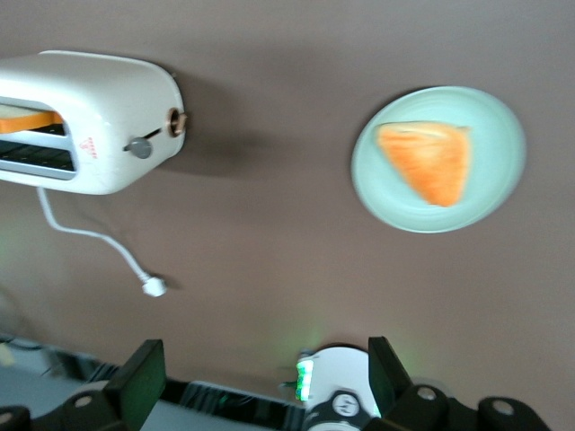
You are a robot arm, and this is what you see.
Question: Gripper-frame vertical error to the toaster located at (85, 120)?
Answer: 0.124 metres up

Question: How far ahead of the fingertips is the toaster located at (85, 120), measured along the gripper's pointing direction?
Answer: 0.209 metres

Question: Compared with the jaws, is the toaster located at (85, 120) on the left or the right?
Answer: left

